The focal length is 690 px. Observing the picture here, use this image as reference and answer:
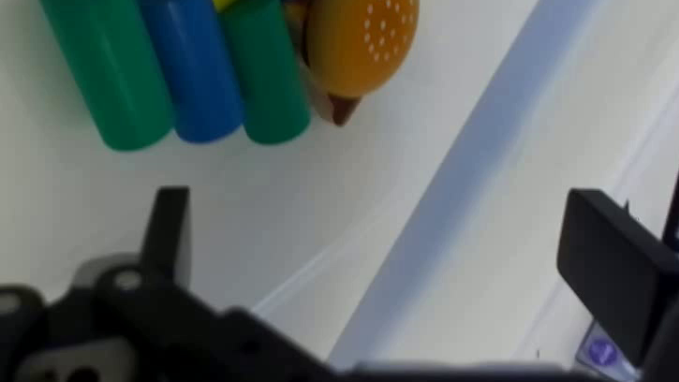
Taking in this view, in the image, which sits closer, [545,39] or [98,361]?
[98,361]

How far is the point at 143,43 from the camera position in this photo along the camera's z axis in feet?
0.705

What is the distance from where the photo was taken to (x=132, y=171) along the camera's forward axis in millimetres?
266

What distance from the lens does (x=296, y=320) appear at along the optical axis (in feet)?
1.306

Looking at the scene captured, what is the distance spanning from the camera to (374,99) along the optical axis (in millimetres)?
373

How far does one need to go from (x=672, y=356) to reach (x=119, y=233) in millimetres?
219

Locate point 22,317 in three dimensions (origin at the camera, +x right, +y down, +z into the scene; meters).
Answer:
(-0.047, 0.019, 0.100)

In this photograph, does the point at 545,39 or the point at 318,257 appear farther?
the point at 545,39

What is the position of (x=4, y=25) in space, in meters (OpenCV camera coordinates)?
(-0.106, -0.052, 0.203)

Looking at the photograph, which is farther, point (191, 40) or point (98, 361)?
point (191, 40)

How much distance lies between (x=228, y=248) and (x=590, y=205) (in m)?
0.202

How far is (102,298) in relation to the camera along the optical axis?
0.352 ft

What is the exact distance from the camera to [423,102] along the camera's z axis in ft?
1.354

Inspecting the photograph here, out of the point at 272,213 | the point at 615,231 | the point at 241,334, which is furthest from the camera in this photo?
the point at 272,213

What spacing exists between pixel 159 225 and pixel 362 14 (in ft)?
0.611

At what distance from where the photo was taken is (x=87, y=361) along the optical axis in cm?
11.1

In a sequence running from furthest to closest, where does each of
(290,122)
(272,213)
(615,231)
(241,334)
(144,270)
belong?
(272,213), (290,122), (615,231), (144,270), (241,334)

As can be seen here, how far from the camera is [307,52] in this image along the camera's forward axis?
0.304 meters

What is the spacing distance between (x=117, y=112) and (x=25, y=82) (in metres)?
0.033

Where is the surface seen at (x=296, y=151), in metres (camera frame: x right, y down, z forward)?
(-0.022, -0.020, 0.339)

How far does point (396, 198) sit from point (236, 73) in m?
0.192

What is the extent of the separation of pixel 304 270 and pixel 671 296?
0.262m

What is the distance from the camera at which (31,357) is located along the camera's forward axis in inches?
3.96
